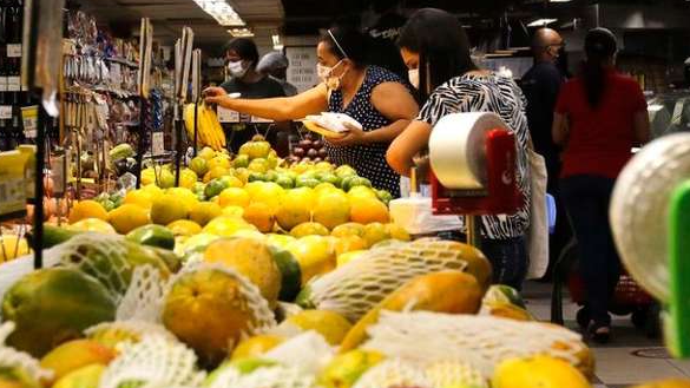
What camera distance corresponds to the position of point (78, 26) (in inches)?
412

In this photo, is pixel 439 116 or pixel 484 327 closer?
pixel 484 327

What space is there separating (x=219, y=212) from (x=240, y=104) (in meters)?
2.51

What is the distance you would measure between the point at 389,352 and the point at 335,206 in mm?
1959

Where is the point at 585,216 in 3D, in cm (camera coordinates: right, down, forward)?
(130, 12, 566)

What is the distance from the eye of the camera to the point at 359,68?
5034 millimetres

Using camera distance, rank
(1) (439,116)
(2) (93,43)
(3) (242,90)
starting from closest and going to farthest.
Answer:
(1) (439,116)
(3) (242,90)
(2) (93,43)

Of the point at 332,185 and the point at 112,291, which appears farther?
the point at 332,185

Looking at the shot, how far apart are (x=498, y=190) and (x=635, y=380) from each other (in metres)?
3.00

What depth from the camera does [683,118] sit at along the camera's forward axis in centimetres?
770

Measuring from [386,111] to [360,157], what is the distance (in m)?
0.30

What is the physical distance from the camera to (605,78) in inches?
218

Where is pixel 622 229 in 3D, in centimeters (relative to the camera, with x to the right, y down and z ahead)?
(22, 3, 84)

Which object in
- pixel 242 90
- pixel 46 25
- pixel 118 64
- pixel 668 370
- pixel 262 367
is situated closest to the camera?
pixel 262 367

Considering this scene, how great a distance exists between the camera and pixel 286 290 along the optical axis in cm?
189

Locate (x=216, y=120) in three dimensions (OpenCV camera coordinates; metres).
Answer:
(-0.89, -0.51, 7.24)

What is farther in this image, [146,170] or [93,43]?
[93,43]

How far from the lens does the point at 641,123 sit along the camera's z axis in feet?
18.1

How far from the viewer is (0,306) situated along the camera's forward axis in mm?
1451

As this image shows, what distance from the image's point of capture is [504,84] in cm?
347

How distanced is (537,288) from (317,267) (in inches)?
236

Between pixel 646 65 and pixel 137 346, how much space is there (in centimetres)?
1592

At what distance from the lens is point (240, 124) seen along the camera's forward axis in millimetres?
7917
